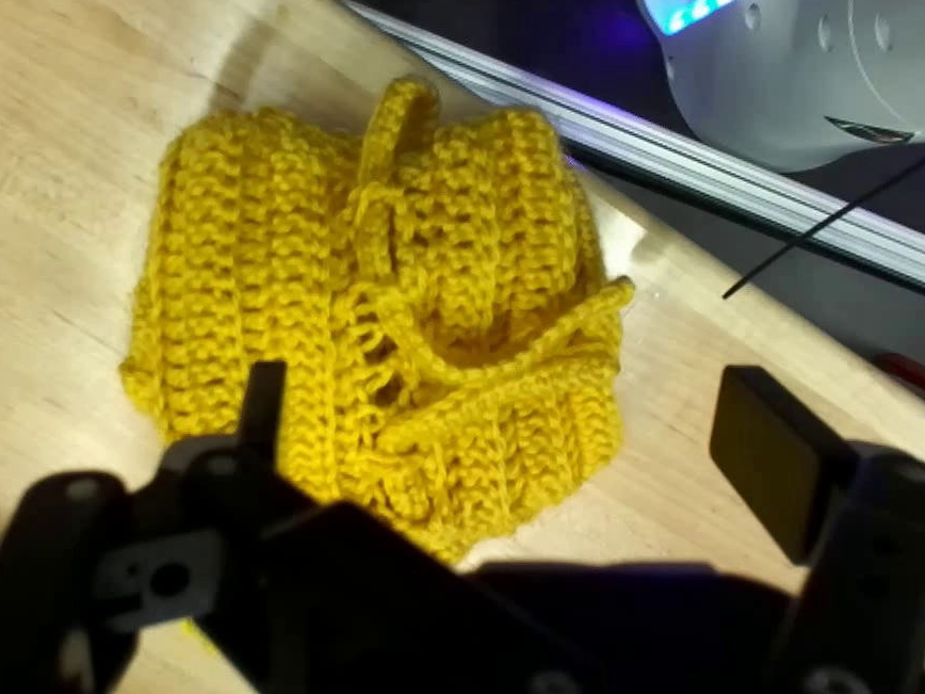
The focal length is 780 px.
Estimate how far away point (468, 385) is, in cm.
23.8
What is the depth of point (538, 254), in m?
0.234
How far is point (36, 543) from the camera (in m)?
0.097
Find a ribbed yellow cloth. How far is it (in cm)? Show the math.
Position in the image: (377, 258)
Edges: (146, 263), (617, 358)
Apparent size = √((617 − 146)² + (358 − 263)²) = 480 px
Real size ≈ 15.4 cm
Distance from the camera = focal length × real size ÷ apparent size = 780 × 15.4 ÷ 480 = 25.0 cm
